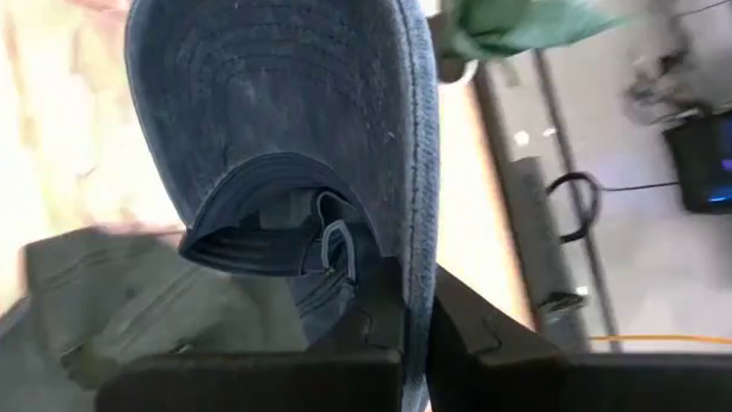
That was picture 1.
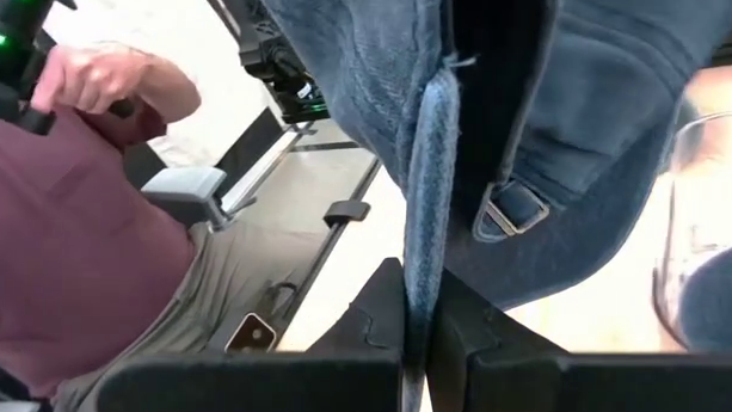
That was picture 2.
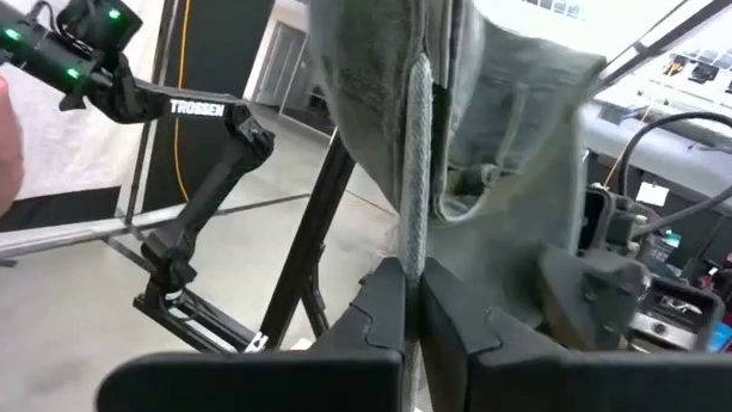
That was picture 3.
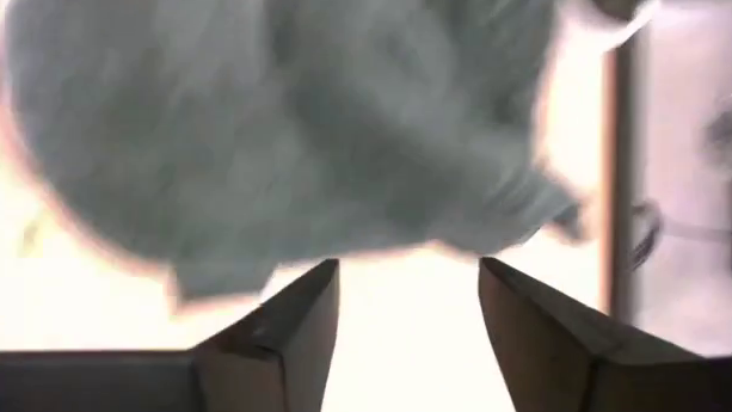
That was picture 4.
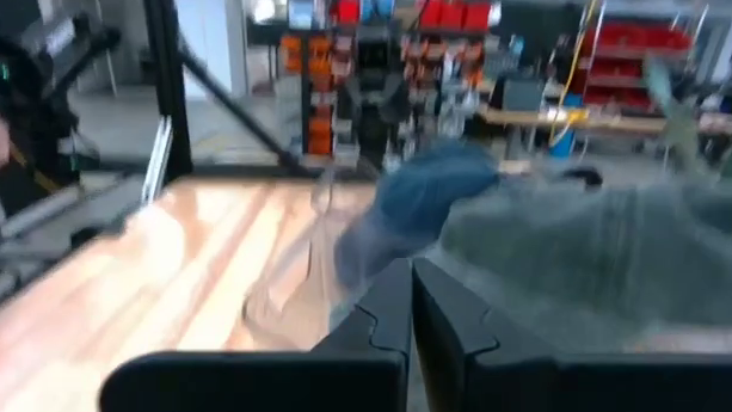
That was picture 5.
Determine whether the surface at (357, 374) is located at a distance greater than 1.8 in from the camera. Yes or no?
No
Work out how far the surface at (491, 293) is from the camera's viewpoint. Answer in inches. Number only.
6.6
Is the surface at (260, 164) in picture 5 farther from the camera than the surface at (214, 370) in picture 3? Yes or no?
Yes
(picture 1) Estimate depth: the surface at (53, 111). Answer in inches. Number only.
13.9
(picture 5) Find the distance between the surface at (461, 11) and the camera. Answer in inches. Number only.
82.6
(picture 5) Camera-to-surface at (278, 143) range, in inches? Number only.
28.6
